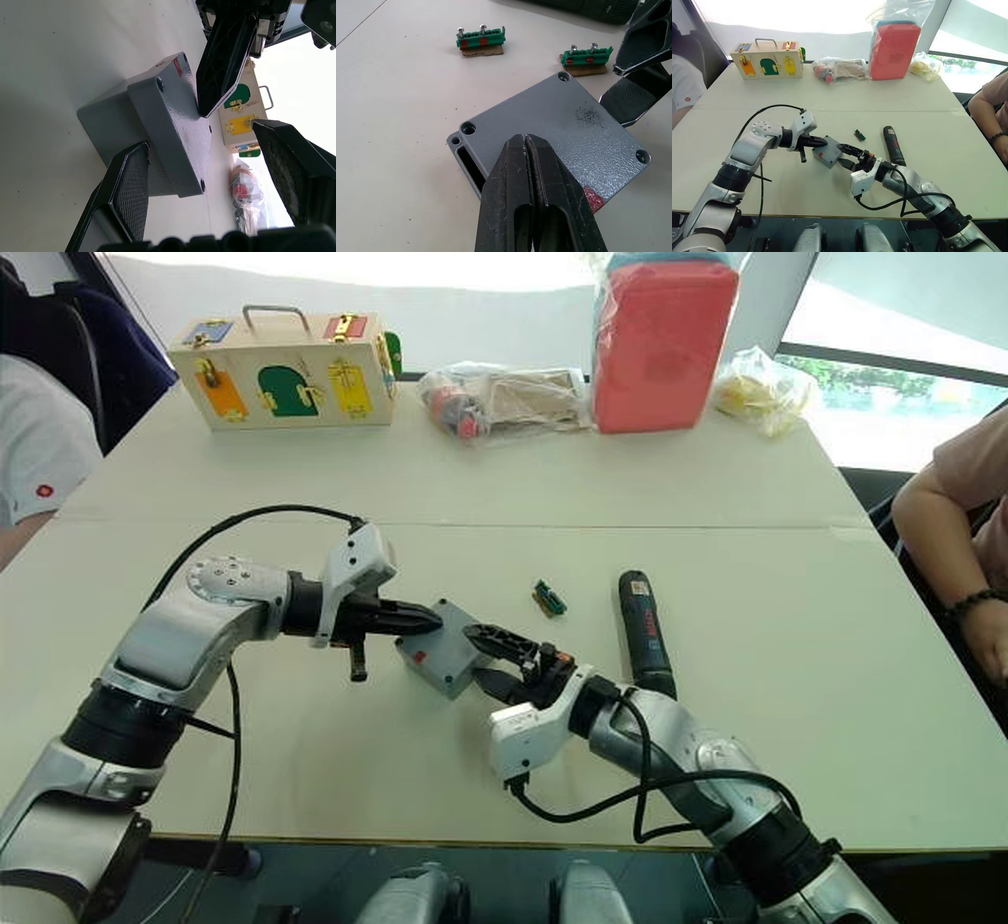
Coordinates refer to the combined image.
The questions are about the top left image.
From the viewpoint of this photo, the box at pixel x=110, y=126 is 11.4 cm away.
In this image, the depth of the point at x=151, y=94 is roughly 9.8 cm.
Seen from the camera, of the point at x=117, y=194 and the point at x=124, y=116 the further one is the point at x=124, y=116.
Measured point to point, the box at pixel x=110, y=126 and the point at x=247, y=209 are 43.3 cm apart.
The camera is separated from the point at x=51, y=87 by 10.6 cm.
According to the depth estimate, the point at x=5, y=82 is 8.6 cm from the camera.
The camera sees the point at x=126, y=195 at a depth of 7.0 cm.
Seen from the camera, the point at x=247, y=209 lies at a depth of 45.2 cm.
